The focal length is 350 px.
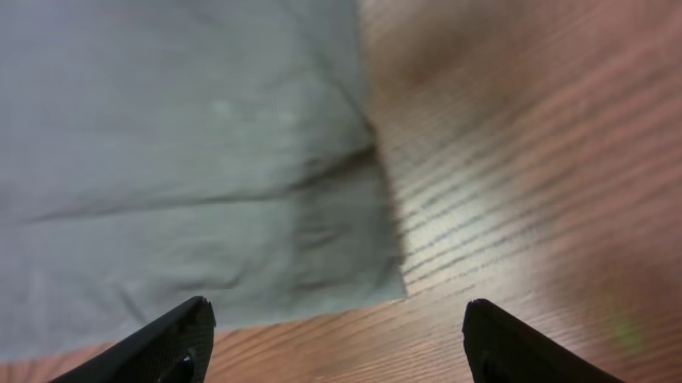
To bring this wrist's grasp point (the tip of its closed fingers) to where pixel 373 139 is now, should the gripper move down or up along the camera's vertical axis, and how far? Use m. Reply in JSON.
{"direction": "up", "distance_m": 0.059}

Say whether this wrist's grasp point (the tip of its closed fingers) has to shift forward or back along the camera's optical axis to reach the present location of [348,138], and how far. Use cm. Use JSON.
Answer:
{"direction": "forward", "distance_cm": 7.1}

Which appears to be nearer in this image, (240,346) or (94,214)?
(94,214)

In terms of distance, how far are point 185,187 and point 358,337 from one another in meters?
0.142

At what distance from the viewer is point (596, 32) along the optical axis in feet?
0.430

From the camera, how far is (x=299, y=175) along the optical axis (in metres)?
0.178

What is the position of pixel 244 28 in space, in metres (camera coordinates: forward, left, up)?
(0.151, 0.041, 0.071)

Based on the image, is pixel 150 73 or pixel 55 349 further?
pixel 55 349

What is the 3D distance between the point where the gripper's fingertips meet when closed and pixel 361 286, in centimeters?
11.3

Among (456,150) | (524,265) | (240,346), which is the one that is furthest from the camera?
(240,346)

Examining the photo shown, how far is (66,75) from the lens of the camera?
17.4 centimetres

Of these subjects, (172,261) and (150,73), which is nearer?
(150,73)

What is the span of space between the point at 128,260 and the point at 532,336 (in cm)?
23.8

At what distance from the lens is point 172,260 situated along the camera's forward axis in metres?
0.219

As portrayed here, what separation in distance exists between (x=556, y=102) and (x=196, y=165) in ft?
0.573

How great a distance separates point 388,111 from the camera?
0.157m

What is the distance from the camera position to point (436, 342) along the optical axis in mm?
215

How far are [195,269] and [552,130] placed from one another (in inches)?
8.33

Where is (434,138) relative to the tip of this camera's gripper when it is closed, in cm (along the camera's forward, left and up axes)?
(6.4, -4.5, 5.8)

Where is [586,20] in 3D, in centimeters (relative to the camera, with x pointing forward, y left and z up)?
(13.0, -9.4, 6.4)

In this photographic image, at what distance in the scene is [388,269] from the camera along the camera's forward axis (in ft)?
0.644

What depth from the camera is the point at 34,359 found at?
0.296 metres

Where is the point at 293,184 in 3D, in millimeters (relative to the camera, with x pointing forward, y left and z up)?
(181, 23, 3)

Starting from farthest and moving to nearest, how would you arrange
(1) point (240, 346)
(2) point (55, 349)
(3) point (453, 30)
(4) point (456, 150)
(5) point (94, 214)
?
1. (2) point (55, 349)
2. (1) point (240, 346)
3. (5) point (94, 214)
4. (4) point (456, 150)
5. (3) point (453, 30)

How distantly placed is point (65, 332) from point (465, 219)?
0.309 metres

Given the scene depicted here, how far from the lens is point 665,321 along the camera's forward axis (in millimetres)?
183

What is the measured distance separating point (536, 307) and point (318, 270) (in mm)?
125
